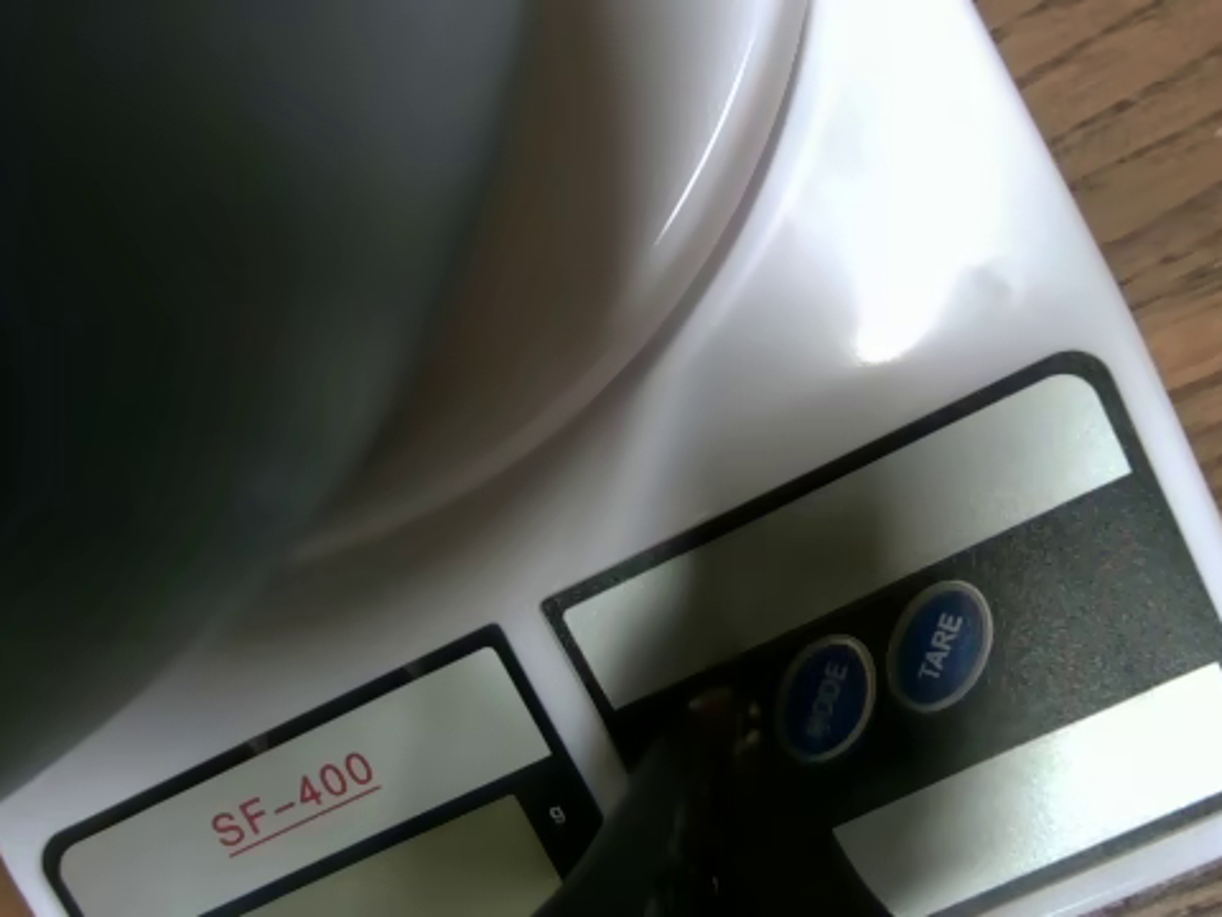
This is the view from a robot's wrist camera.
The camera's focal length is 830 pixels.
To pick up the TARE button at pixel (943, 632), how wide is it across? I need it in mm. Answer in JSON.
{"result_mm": 11}
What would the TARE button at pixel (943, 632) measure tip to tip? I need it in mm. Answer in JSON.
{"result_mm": 16}
